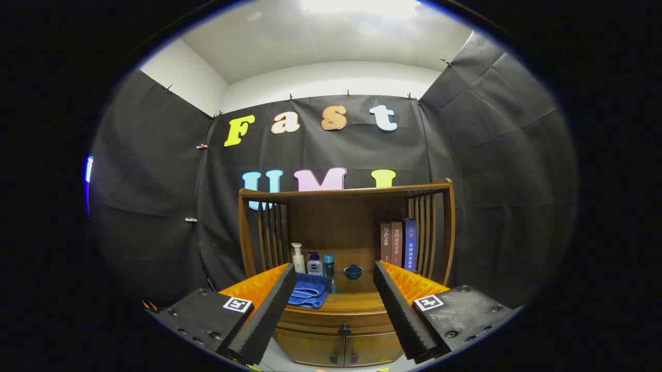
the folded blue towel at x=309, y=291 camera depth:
0.41 meters
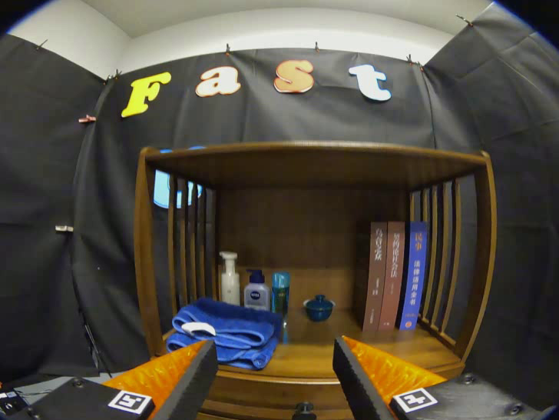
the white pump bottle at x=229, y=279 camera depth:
0.55 meters
